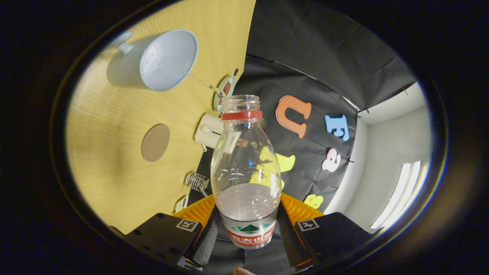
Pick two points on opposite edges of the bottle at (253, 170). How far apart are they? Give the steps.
Actual span ≈ 5.5 cm
Edges: (210, 178), (278, 166)
Apparent span = √((278 − 210)² + (178 − 166)²) = 69 px
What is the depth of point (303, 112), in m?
0.937
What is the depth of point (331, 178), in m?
1.000
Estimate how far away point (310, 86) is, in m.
0.946
